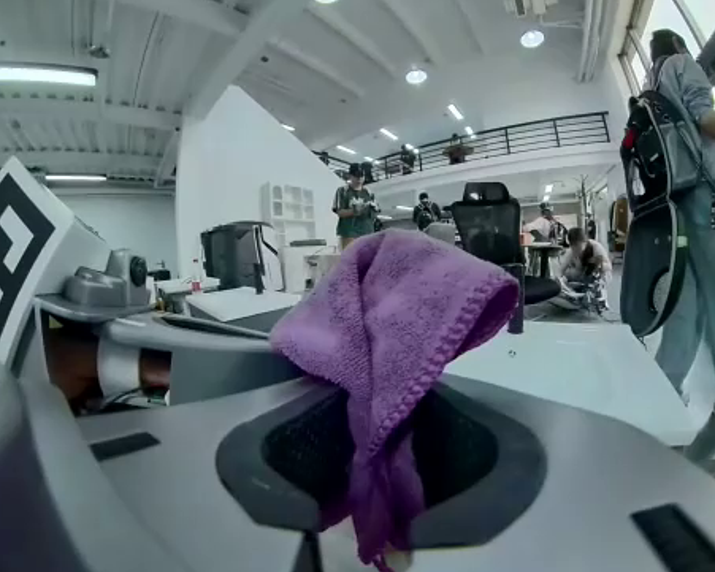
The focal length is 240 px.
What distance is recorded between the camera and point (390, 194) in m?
6.345

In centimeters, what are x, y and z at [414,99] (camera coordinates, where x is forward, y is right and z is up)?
(475.2, 134.0, 462.7)

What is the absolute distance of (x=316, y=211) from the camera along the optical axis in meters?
4.534

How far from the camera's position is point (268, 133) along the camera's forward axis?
351.4 cm

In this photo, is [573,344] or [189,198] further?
[189,198]

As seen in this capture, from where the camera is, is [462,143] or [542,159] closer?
[542,159]

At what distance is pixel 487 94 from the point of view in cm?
394.9

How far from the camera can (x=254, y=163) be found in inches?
131.55

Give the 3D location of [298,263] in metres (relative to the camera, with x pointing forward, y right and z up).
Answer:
(3.758, -0.930, 0.339)

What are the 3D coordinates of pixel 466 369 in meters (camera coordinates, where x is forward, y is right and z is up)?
(0.426, 0.205, -0.166)

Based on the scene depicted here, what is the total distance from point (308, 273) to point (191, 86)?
302.6 centimetres

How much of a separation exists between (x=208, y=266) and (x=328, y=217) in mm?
2800

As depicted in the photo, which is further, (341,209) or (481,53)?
(481,53)

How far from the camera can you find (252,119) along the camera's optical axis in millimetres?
3205

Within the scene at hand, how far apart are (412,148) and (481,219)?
18.069ft

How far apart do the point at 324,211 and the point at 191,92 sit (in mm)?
3111

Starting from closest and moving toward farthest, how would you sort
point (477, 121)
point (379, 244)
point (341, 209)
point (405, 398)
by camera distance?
point (405, 398) < point (379, 244) < point (341, 209) < point (477, 121)

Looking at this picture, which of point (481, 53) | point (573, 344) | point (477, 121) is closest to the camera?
point (573, 344)

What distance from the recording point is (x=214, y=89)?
1806 millimetres

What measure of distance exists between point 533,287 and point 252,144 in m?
4.075

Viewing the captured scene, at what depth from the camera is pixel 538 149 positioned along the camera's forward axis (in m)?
3.902

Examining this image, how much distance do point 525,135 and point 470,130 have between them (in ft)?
4.471

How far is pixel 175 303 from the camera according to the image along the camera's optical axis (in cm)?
182.7
